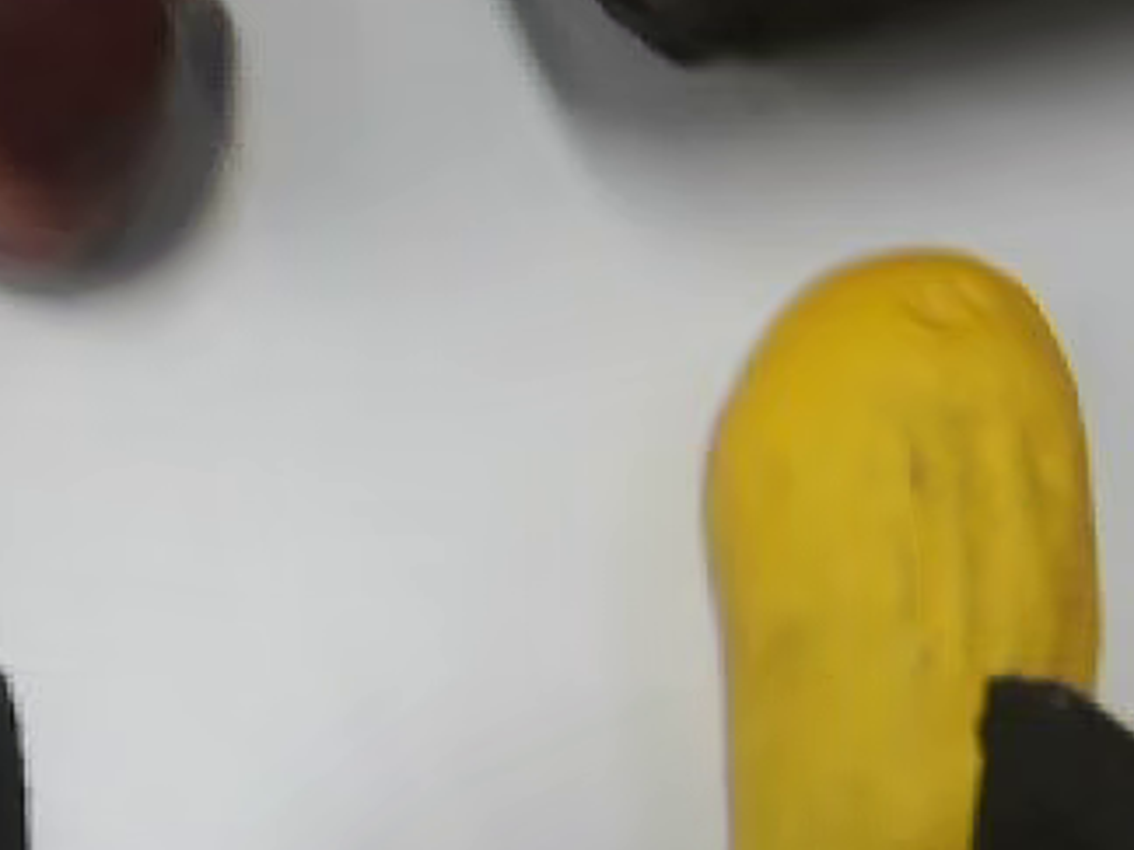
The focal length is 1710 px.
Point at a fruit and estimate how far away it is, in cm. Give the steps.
Location: (901, 480)
Edges: (721, 619), (1098, 592)
Span in the image = sqrt((1098 - 721)**2 + (619 - 592)**2) = 378 px
Real span ~ 5.8 cm
Depth = focal length * real span / span in the image = 1710 * 5.8 / 378 = 26.2 cm
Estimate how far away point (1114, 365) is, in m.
0.33
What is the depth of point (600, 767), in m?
0.30
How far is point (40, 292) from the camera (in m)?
0.34
